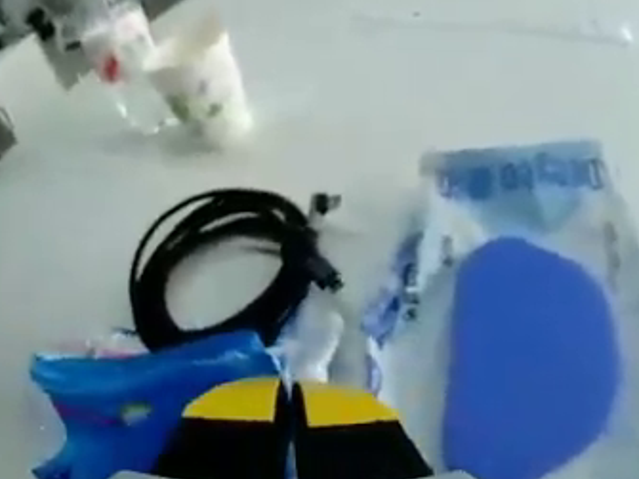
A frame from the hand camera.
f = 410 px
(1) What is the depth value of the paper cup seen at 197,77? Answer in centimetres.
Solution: 25.6
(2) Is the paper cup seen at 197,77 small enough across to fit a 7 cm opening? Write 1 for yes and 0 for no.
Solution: 1
